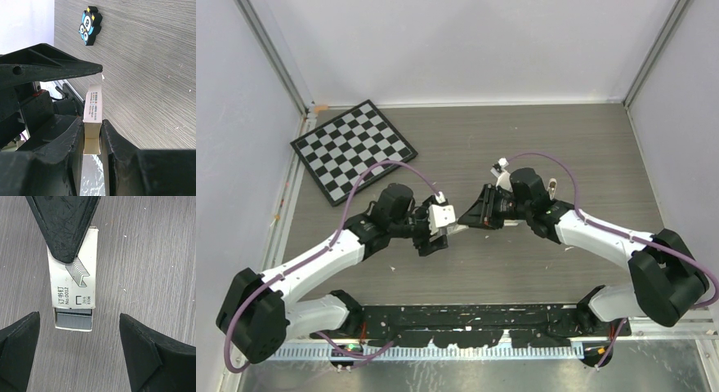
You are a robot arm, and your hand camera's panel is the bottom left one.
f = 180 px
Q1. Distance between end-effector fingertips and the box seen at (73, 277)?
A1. 46 mm.

